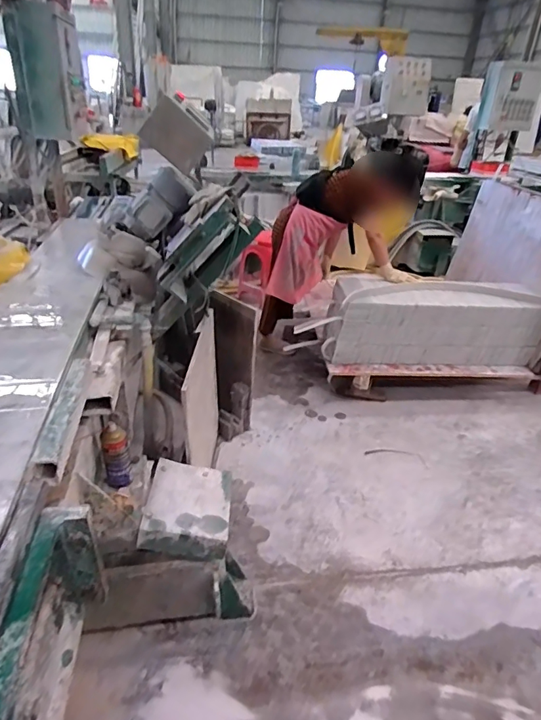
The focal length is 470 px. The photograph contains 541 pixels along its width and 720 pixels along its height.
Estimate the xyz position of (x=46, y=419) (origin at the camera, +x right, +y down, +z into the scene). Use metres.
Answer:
(-0.437, 0.116, 0.909)

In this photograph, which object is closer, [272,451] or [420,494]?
[420,494]

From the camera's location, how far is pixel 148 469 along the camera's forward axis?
1.312 m

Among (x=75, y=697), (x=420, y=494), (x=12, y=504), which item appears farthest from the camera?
(x=420, y=494)

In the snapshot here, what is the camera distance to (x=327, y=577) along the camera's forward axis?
57.11 inches

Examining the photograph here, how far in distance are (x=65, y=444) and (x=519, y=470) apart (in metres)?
1.742

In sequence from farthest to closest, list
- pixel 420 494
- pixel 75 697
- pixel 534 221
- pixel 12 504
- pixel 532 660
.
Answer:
pixel 534 221, pixel 420 494, pixel 532 660, pixel 75 697, pixel 12 504

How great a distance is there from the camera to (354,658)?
1241 millimetres

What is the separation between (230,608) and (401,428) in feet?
3.815

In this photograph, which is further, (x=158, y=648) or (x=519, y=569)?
(x=519, y=569)

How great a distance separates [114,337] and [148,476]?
0.397 meters

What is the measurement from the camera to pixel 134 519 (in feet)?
3.733

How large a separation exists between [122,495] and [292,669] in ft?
2.092

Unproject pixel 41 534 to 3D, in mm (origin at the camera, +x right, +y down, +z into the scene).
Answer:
(-349, 266, 709)

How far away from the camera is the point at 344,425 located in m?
2.113

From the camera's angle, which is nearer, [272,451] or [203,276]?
[203,276]

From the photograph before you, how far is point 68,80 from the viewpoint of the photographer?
1992mm

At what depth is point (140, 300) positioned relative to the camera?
162.9 cm

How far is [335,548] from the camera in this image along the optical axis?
153.8cm

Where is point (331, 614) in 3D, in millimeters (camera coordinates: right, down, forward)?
(175, 736, 1344)

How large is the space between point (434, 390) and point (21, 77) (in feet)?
7.592

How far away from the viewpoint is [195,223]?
4.443 feet

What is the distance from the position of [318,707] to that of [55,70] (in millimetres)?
2435
